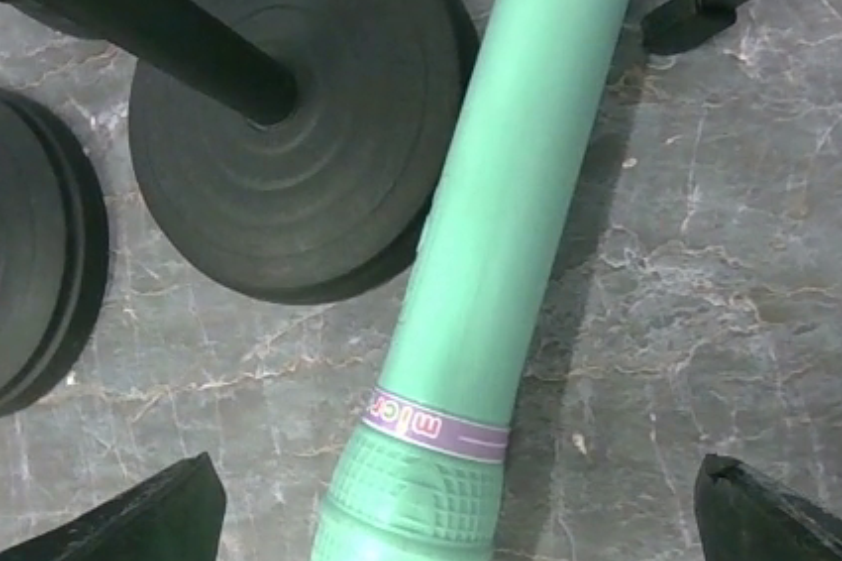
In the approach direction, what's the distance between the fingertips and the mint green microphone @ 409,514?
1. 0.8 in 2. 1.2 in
1

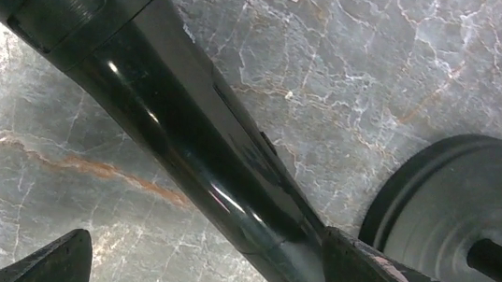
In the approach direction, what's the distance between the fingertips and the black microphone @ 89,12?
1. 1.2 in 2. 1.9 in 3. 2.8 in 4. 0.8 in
4

